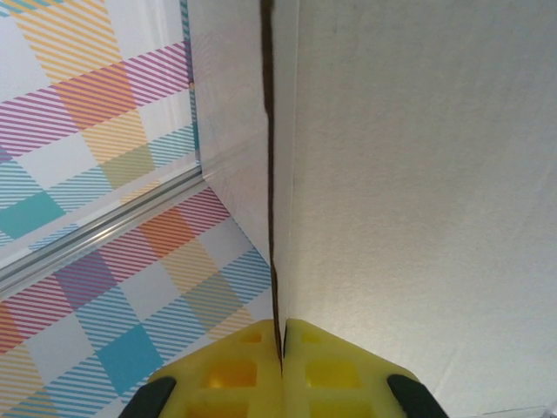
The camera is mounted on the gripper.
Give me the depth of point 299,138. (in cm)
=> Approximately 7 centimeters.
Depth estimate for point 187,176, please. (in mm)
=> Approximately 746 millimeters.
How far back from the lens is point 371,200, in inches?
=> Approximately 3 inches.
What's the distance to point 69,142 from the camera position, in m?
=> Approximately 0.48 meters.
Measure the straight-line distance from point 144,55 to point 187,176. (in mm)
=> Approximately 329 millimeters.
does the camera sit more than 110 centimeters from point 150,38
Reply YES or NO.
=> NO.
